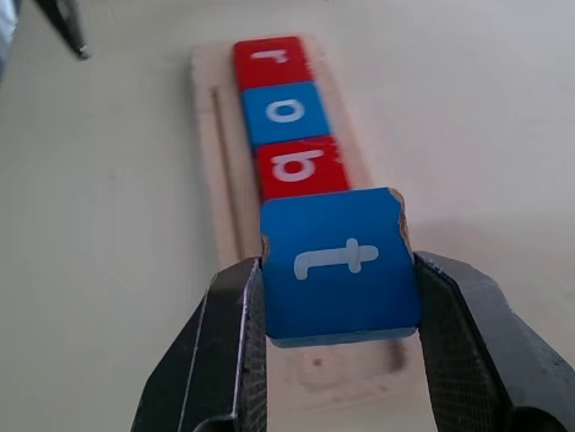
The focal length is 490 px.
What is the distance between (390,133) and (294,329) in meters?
0.129

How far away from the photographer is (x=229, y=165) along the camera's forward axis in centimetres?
18.8

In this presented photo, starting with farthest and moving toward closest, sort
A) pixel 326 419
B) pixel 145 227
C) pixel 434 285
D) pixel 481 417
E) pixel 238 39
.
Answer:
pixel 238 39
pixel 145 227
pixel 326 419
pixel 434 285
pixel 481 417

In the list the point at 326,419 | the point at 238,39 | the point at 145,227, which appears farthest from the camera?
the point at 238,39

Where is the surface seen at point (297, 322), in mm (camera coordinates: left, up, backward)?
(-2, -21, -94)

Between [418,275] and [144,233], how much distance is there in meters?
0.115

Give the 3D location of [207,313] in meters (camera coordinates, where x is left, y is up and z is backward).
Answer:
(0.012, -0.015, -0.074)

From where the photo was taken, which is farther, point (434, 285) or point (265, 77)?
point (265, 77)

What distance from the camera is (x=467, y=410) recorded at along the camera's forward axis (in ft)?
0.218

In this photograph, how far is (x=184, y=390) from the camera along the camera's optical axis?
6.1 cm

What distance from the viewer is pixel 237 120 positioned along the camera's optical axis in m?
0.201

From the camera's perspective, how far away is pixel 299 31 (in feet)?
0.794

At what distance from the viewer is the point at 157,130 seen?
206mm

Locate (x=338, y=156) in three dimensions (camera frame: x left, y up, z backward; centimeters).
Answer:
(-1.9, 2.2, -18.2)

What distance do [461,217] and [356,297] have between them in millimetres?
99

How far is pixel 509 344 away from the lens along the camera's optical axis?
0.208ft

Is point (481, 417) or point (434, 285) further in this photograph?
point (434, 285)

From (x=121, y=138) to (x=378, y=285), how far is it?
148 mm

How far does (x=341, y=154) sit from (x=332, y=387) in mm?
88

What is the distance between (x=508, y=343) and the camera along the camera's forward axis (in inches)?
2.50

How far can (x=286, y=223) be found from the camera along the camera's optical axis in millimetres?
105

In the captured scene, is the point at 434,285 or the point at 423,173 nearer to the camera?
the point at 434,285

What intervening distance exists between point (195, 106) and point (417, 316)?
154 mm
